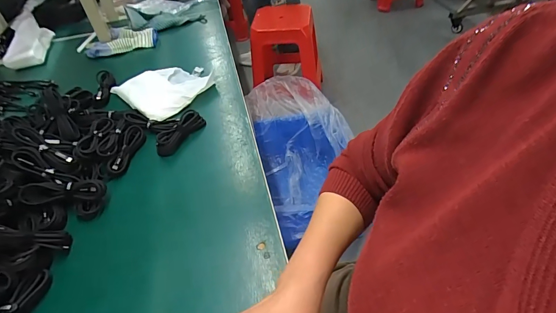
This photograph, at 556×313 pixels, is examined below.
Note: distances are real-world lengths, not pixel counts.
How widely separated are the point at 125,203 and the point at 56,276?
128mm

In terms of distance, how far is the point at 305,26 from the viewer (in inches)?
74.82

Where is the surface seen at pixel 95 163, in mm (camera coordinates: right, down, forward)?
(-316, 12, 581)

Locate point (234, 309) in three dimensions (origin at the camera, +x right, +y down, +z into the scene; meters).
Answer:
(-0.052, 0.182, 0.395)

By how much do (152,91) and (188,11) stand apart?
49.3 centimetres

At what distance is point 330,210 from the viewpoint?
1.305ft

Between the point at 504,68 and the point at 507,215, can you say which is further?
the point at 504,68

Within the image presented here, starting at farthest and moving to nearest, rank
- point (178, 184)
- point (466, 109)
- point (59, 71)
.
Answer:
point (59, 71)
point (178, 184)
point (466, 109)

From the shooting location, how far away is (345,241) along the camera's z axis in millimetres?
369

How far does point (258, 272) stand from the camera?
422mm

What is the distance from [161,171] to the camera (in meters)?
0.569

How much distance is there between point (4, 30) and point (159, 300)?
1.065 m

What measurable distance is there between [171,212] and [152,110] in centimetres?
26.7

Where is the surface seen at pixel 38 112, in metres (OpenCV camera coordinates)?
(-0.467, -0.086, 0.655)

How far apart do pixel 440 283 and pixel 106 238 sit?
446 mm

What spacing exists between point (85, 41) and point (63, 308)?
79.3 cm

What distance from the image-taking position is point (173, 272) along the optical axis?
0.430 m

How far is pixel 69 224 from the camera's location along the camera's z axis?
20.37 inches

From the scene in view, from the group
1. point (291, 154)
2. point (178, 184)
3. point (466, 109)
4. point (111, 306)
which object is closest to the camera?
point (466, 109)

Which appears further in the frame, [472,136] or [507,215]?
[472,136]

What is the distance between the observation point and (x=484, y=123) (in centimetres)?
21.9

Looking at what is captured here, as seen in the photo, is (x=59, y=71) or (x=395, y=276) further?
(x=59, y=71)

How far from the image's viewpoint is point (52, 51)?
37.51 inches
